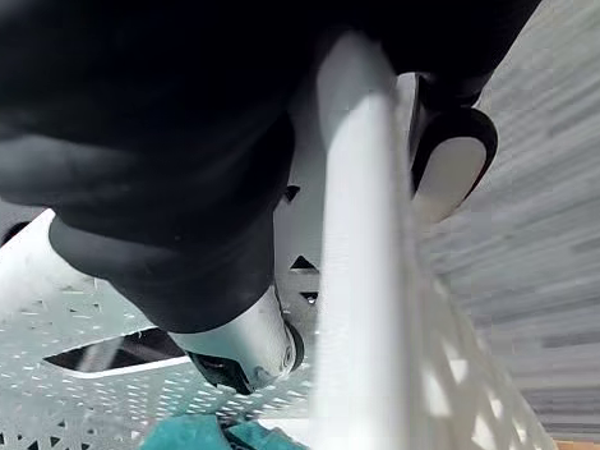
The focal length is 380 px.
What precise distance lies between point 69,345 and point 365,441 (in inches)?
5.84

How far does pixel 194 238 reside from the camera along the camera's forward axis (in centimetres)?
6.0

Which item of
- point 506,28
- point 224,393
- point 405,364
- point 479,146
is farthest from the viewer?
point 224,393

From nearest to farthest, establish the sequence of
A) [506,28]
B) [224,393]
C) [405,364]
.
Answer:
[405,364] → [506,28] → [224,393]

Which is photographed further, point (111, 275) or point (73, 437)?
point (73, 437)

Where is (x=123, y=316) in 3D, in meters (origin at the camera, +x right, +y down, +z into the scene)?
(-0.058, 0.030, 0.124)

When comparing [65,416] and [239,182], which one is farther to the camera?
[65,416]

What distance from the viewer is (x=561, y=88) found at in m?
1.02

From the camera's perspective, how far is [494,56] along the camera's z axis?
7.0cm

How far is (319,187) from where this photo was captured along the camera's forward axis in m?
0.07

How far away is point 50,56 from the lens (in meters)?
0.04

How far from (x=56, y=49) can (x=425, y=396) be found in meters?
0.05

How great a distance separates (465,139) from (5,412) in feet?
0.80

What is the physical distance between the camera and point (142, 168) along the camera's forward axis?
1.95 inches

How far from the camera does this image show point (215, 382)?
0.12 meters

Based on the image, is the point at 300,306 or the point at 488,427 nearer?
the point at 488,427

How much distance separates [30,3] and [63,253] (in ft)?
0.14

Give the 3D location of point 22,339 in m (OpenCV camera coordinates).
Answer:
(-0.109, 0.045, 0.146)

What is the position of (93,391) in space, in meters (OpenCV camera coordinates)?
(-0.111, 0.089, 0.198)

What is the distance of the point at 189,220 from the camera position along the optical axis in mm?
58

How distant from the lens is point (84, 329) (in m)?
0.14

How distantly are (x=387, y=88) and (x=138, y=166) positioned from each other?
0.03 metres

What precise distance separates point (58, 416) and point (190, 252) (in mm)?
208
